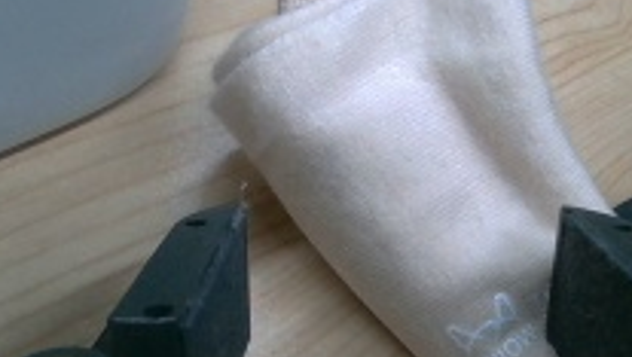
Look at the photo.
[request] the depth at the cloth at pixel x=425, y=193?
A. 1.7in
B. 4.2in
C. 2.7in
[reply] B. 4.2in
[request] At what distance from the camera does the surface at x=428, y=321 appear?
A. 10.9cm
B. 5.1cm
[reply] A. 10.9cm
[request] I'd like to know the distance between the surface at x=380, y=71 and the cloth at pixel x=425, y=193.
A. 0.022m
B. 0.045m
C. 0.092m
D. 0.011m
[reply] A. 0.022m
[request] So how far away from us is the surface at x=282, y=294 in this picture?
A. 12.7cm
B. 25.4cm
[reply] A. 12.7cm
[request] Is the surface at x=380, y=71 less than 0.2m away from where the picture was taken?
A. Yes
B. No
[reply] A. Yes
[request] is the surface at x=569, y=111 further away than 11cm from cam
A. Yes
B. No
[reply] A. Yes
